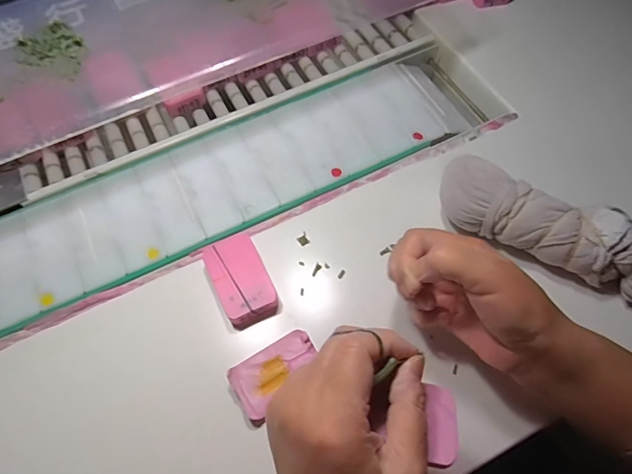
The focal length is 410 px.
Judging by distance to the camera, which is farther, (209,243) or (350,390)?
(209,243)

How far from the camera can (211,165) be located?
41.9 centimetres

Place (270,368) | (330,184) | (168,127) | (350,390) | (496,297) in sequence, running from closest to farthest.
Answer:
(350,390) → (496,297) → (270,368) → (330,184) → (168,127)

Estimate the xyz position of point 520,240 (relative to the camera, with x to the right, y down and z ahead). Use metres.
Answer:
(0.171, 0.003, 0.349)

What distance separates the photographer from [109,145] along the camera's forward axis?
45.0 centimetres

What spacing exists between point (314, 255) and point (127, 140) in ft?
0.816

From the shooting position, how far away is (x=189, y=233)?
1.264 feet

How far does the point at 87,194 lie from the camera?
1.343 ft

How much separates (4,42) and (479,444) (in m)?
0.522

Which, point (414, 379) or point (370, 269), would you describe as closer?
point (414, 379)

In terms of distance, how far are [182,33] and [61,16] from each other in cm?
12.3

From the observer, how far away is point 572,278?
361 mm

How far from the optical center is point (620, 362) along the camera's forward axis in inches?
10.21

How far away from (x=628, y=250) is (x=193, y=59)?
470 mm

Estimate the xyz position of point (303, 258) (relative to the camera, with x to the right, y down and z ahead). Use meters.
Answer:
(-0.012, 0.020, 0.381)

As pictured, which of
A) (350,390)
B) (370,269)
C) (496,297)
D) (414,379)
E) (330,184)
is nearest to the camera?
(350,390)

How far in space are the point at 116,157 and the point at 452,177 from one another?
34.4cm

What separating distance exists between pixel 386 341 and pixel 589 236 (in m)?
0.219

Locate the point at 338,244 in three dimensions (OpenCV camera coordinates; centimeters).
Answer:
(2.1, 0.7, 38.7)

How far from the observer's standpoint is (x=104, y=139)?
45.3 centimetres

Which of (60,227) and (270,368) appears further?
(60,227)

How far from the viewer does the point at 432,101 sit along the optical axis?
0.462m

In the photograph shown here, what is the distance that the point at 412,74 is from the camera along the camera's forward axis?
0.480 m
